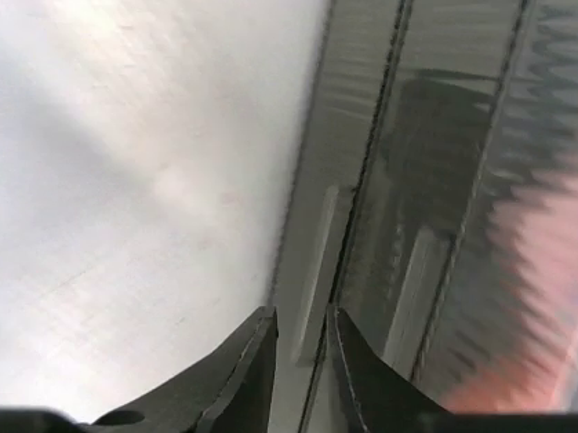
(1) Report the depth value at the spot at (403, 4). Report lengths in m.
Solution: 0.184 metres
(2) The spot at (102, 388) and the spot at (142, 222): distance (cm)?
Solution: 7.7 centimetres
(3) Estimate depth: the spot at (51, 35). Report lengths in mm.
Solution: 196 millimetres
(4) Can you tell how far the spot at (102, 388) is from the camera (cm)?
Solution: 23.7 centimetres
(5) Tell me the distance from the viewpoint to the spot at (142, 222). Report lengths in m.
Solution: 0.225 metres
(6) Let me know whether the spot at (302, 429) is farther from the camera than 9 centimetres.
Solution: yes
